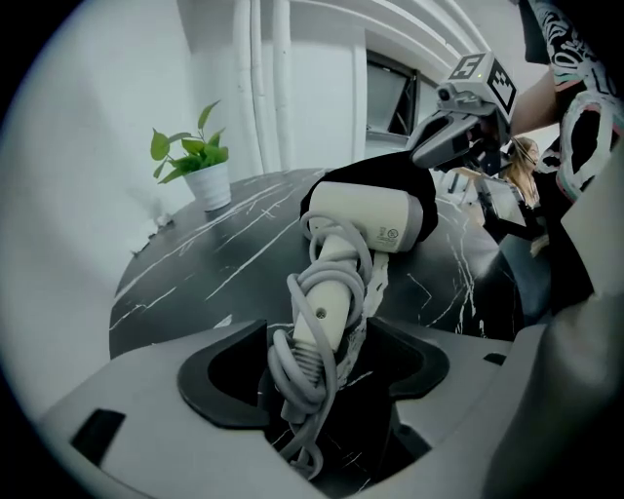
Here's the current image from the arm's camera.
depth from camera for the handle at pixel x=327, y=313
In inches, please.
3.0 in.
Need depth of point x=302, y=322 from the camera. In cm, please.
7.8 cm.
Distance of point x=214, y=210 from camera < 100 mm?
No.
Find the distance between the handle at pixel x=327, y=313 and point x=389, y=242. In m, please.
0.106 m.
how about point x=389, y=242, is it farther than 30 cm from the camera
No.
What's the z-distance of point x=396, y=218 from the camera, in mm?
131 mm.
